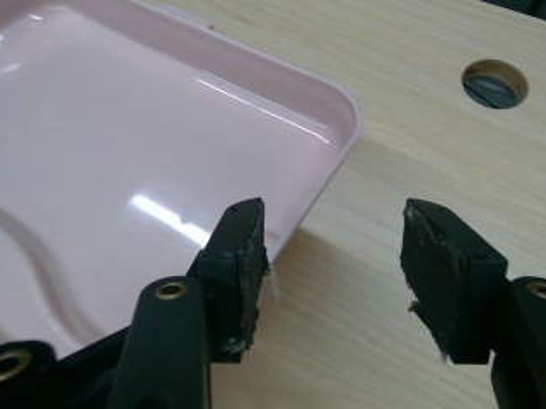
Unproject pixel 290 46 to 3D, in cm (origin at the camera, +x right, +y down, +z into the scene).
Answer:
(1.5, -13.1, 30.7)

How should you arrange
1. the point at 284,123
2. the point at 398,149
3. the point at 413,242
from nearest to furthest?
1. the point at 413,242
2. the point at 284,123
3. the point at 398,149

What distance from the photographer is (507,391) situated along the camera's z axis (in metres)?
0.06

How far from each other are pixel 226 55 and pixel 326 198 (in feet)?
0.37

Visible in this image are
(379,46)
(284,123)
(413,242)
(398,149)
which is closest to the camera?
(413,242)

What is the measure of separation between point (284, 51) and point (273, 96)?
0.476 feet

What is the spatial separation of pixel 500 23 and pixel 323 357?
301 mm

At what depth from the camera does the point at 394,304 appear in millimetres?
216

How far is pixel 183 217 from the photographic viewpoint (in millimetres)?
172

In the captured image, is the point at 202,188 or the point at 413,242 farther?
the point at 202,188

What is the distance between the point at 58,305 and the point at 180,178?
2.85 inches

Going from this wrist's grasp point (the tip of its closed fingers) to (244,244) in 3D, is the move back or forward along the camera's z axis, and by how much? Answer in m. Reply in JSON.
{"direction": "back", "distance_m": 0.034}

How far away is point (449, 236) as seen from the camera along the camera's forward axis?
0.252ft

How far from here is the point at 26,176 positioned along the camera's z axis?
7.18 inches

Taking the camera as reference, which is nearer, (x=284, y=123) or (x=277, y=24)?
(x=284, y=123)

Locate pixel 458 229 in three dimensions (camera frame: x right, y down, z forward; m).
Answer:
(0.041, 0.005, 0.079)

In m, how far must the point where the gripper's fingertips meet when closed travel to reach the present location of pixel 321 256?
0.12

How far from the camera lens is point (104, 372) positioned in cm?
6.5

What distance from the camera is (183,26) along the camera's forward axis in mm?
184

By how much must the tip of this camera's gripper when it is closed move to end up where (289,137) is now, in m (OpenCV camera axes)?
(-0.009, -0.039, 0.067)

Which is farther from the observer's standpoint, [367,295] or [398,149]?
[398,149]

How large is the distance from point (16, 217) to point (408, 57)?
0.28 m

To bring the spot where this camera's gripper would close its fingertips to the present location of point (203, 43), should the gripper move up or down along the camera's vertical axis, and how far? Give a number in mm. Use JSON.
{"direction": "up", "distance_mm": 85}

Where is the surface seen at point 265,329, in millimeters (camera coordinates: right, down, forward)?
(-4, 74, 219)

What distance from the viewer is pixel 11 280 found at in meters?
0.16

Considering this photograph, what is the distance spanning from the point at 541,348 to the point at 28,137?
21.8cm

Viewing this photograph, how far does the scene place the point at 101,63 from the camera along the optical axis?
207mm
